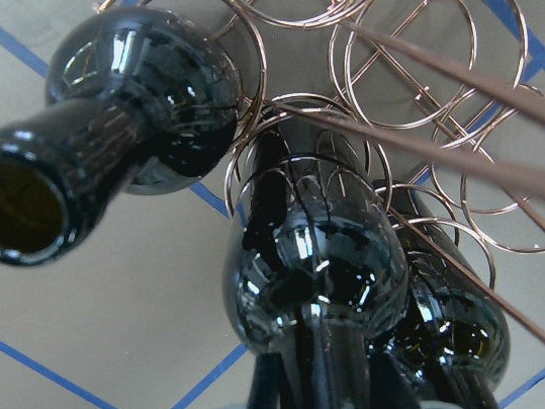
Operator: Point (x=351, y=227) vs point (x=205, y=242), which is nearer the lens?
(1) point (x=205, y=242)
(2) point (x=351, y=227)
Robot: 2
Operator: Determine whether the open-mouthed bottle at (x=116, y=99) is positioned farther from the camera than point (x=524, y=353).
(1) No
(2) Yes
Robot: 1
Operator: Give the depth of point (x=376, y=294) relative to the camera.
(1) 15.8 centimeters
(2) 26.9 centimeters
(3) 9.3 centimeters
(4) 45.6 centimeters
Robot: 1
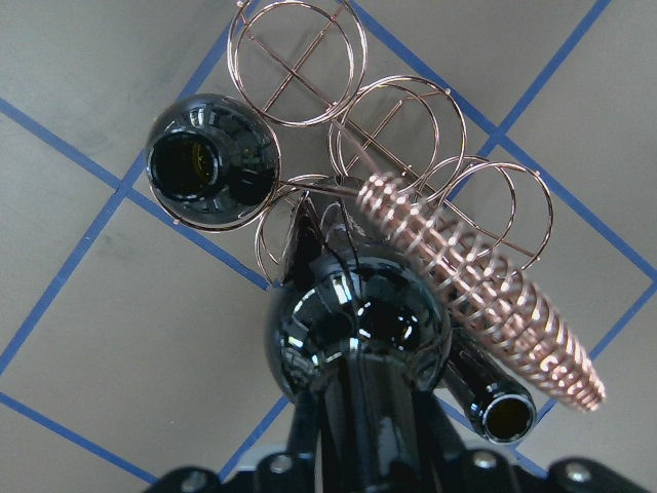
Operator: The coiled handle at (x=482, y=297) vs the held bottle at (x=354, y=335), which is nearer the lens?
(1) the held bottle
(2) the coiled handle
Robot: 1
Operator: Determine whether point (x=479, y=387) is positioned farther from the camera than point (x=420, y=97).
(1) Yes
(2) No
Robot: 2
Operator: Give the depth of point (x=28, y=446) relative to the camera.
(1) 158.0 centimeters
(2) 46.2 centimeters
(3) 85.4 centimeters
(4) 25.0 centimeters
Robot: 2
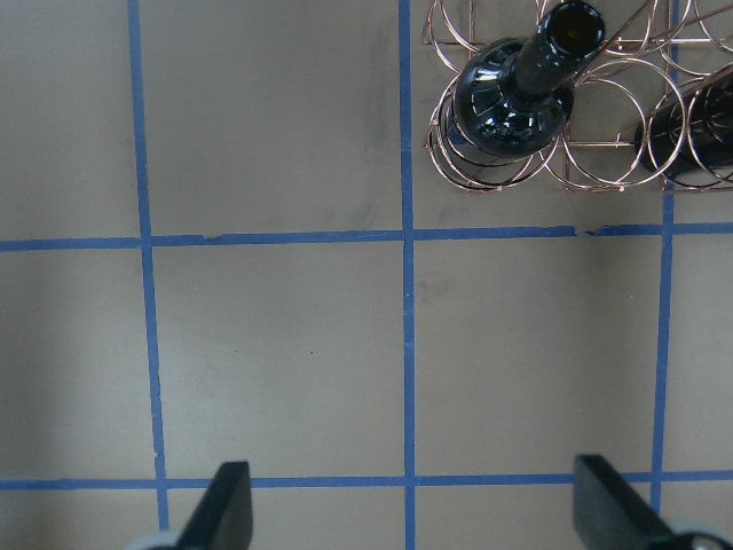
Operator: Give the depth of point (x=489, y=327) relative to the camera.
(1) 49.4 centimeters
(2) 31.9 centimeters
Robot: 1
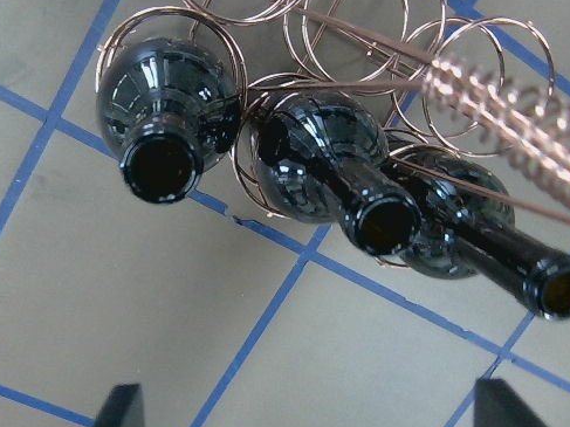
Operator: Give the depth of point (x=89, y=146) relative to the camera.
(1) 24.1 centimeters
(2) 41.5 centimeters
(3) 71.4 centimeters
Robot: 2
